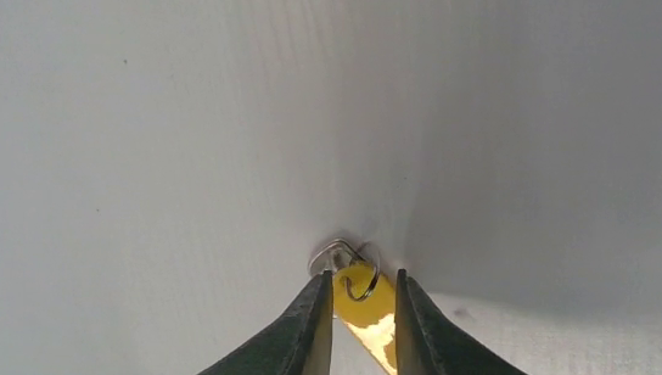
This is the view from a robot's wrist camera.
How far away from the viewer does point (334, 180) sit? (Unit: m) 0.157 metres
How far apart are point (258, 219) and point (583, 178) in real space, point to point? (Unit: m) 0.100 metres
Say which is nearer to the lens: point (583, 178) or point (295, 71). Point (583, 178)
From this vantage point, how far off is point (258, 219)? (Unit: m) 0.174 metres
Find the distance between point (18, 151) and the camera. (Unit: m) 0.226 metres
depth check: point (254, 89) vs point (140, 195), which is farther Point (140, 195)
Please estimate how far point (18, 151) lies from point (295, 71). (Unit: m) 0.139 metres
